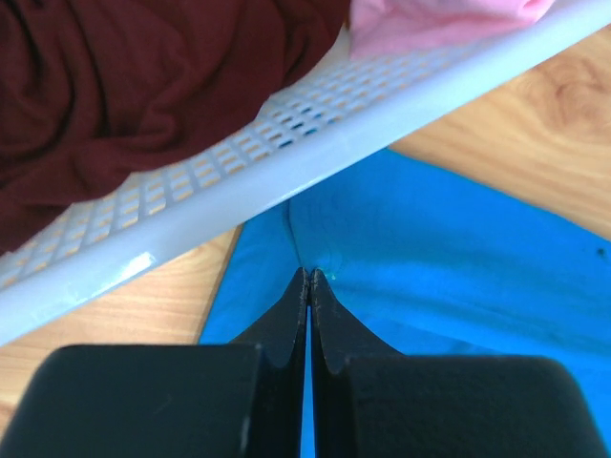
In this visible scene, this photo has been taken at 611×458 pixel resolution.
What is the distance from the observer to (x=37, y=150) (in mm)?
154

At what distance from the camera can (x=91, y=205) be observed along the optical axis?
0.508 feet

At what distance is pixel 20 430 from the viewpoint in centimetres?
2.9

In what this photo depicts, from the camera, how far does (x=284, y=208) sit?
0.233 meters

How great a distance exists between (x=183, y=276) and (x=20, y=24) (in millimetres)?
141

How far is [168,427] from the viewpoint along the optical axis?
0.029 meters

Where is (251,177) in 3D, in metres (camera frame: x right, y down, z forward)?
(-0.020, -0.018, 0.123)

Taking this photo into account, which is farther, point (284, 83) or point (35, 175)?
point (284, 83)

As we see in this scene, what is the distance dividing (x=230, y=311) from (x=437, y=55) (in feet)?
0.592

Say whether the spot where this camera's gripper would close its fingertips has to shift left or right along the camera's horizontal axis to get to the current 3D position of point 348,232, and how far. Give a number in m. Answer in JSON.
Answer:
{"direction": "right", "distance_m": 0.025}

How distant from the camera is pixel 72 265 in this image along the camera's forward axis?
0.113 m

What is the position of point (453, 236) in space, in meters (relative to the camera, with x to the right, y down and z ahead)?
(0.103, 0.003, 0.270)

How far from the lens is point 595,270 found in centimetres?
31.3

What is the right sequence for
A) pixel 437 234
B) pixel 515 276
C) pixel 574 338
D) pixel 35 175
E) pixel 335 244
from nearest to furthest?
pixel 35 175, pixel 335 244, pixel 437 234, pixel 515 276, pixel 574 338

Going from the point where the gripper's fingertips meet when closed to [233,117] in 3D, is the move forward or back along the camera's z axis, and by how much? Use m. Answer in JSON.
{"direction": "forward", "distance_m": 0.020}

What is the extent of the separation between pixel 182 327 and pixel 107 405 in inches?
8.52

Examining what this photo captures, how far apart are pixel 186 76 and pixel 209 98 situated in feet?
0.043

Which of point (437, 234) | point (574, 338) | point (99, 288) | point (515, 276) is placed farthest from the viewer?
point (574, 338)

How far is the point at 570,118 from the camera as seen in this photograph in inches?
11.33

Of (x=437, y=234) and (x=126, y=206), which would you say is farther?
(x=437, y=234)

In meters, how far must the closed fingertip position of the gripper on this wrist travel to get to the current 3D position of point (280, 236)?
0.089

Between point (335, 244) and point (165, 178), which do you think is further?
point (335, 244)

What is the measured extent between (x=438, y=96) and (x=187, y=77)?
0.358ft

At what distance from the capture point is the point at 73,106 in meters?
0.161

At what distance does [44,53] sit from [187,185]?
0.288 feet

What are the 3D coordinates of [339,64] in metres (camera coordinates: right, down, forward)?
(0.015, -0.091, 0.201)

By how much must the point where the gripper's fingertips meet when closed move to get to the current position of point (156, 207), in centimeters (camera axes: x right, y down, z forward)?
(-5.2, -2.9, -2.2)
